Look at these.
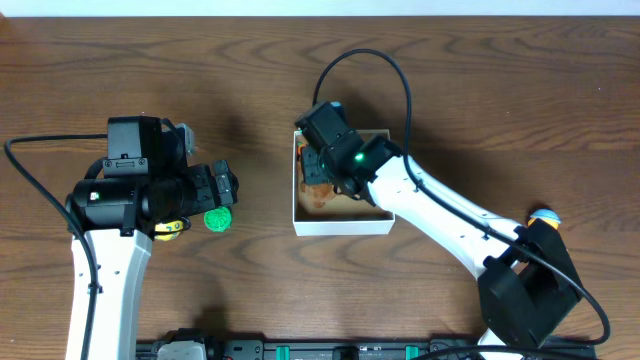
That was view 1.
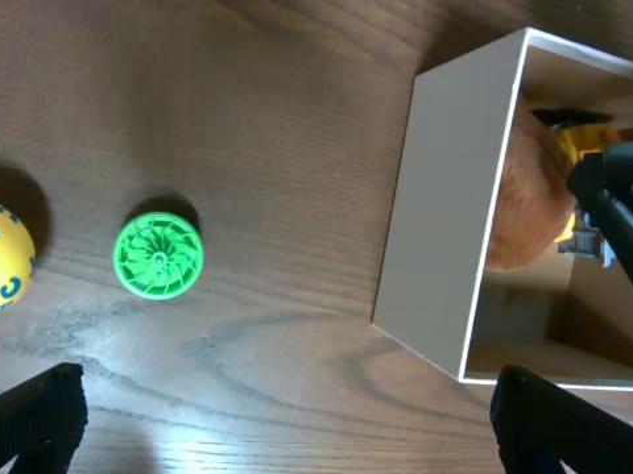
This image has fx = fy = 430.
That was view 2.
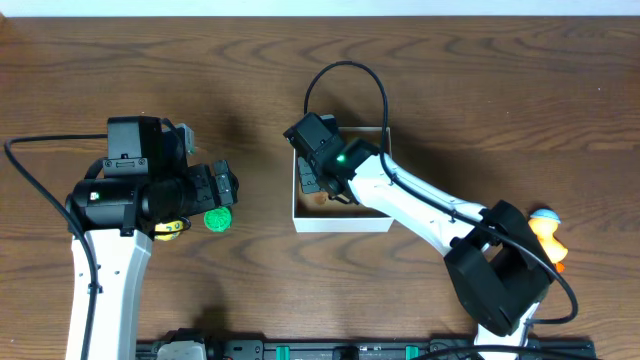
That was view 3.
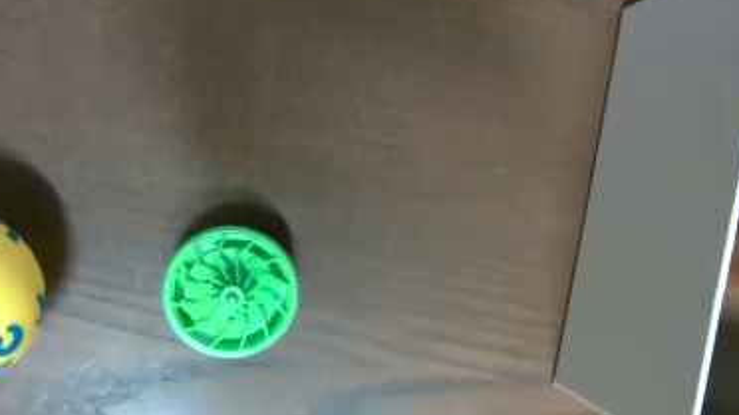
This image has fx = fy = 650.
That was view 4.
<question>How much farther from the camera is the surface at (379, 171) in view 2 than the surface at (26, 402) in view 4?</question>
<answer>5.4cm</answer>
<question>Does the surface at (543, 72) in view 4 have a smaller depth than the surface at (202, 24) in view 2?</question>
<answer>nope</answer>
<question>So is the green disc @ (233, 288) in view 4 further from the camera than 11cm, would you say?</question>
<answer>yep</answer>
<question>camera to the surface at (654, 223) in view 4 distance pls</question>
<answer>25.1cm</answer>
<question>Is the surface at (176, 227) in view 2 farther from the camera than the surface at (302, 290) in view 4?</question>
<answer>nope</answer>
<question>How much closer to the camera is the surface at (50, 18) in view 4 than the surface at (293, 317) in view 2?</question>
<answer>4.0cm</answer>
